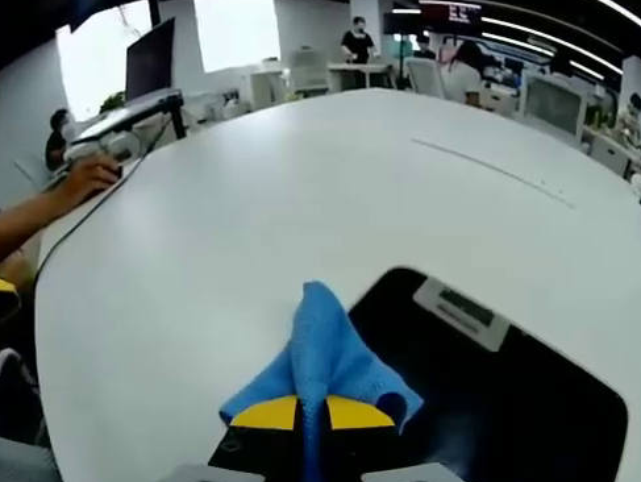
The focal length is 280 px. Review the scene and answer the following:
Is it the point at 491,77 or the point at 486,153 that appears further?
the point at 491,77

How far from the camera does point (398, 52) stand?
3.032 metres

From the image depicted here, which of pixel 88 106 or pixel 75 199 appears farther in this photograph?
pixel 88 106

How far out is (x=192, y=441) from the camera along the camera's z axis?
103 millimetres

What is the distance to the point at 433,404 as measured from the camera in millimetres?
113

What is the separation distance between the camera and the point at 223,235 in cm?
24.1

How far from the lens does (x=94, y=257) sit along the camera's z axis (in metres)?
0.234

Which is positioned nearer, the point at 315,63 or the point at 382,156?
the point at 382,156

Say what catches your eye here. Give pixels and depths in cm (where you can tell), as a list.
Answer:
- blue cleaning cloth (328, 340): 11.6 cm
- dark mirror (506, 412)
- white table (256, 202): 28.5 cm
- pale rectangular tag (460, 310): 15.9 cm

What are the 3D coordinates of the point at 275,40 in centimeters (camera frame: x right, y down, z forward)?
(-73.2, -385.7, 424.1)

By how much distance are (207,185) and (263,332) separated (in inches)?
9.59

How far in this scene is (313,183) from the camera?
30.9 cm

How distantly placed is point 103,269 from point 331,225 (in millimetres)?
229

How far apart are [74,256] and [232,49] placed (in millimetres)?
5191

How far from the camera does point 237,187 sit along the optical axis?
31.7 cm

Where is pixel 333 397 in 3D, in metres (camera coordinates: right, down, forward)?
(0.006, 0.061, 0.098)

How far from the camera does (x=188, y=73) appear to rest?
3708 millimetres

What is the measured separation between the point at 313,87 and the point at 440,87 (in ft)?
6.438
